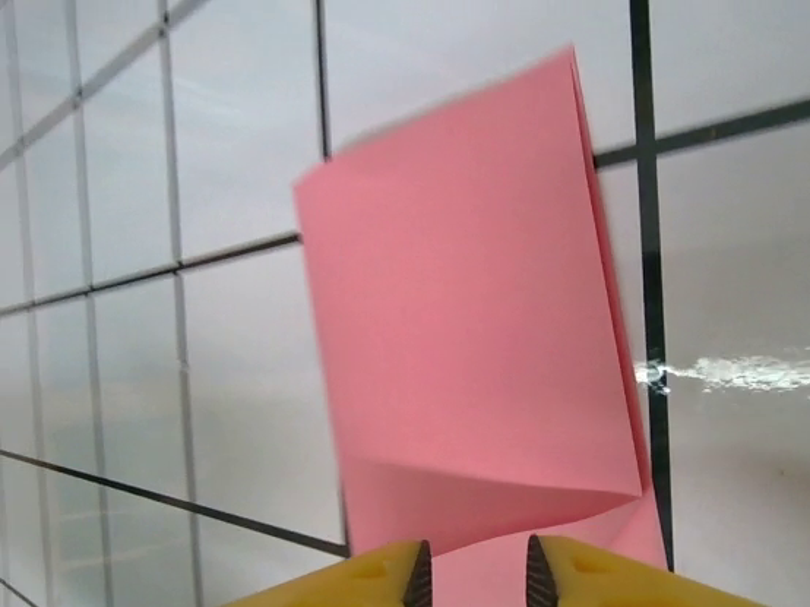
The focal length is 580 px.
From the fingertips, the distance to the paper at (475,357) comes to 61 millimetres.
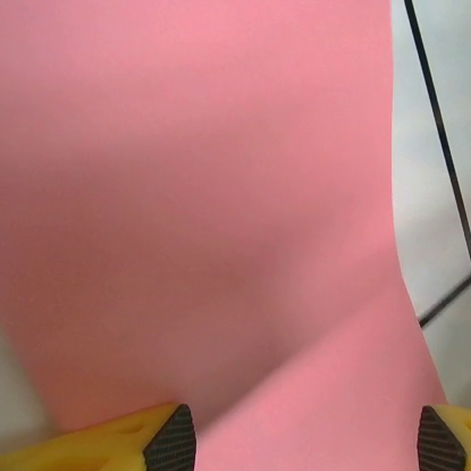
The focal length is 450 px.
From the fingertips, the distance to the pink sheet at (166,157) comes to 63 millimetres.
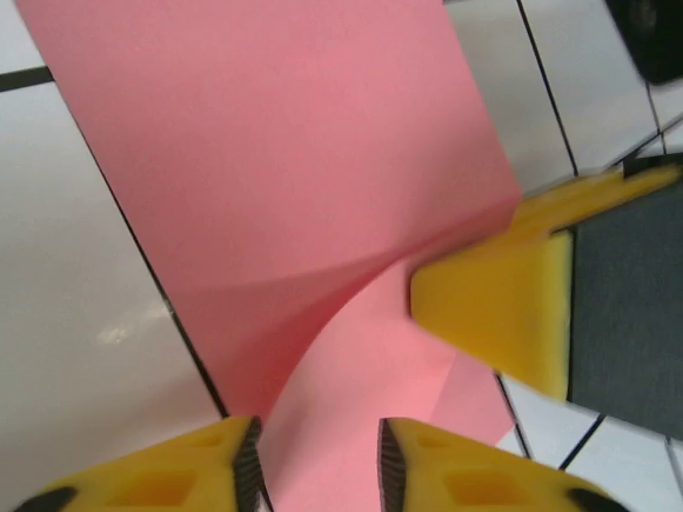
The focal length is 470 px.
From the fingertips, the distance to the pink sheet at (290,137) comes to 90 millimetres.
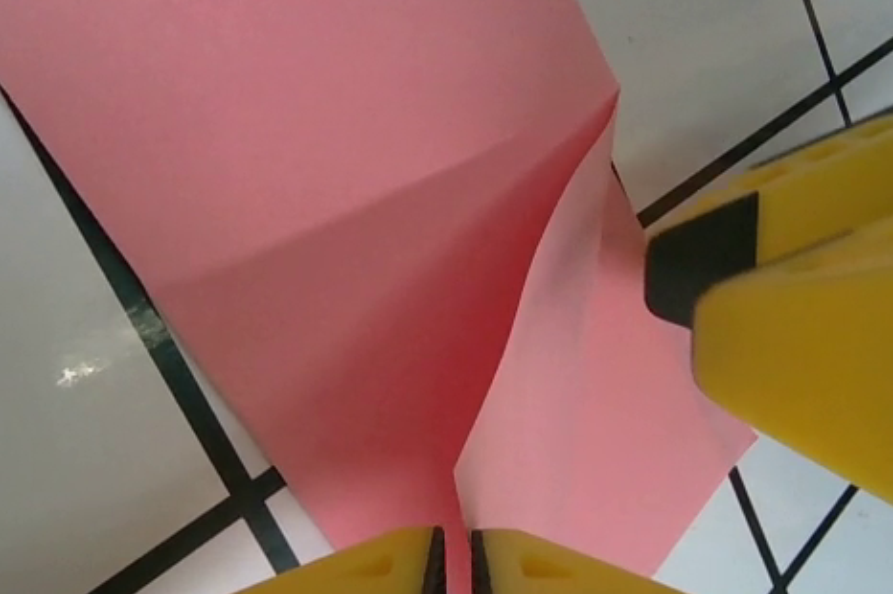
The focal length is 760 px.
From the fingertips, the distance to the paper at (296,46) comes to 86 millimetres.
